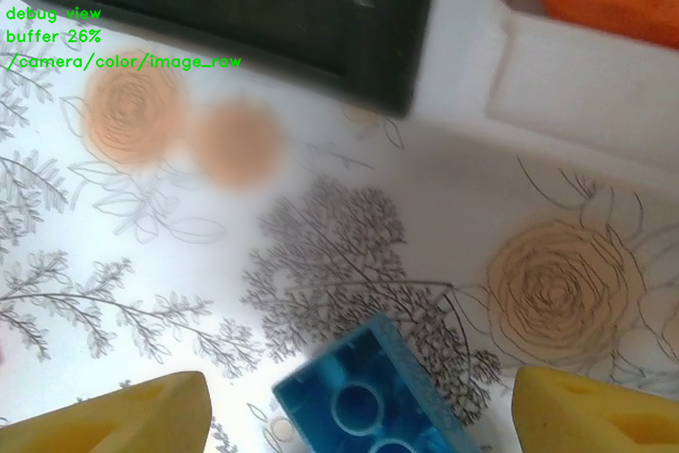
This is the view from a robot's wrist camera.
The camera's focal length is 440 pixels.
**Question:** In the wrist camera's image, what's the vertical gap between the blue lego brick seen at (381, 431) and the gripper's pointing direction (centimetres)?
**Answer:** down: 1.8

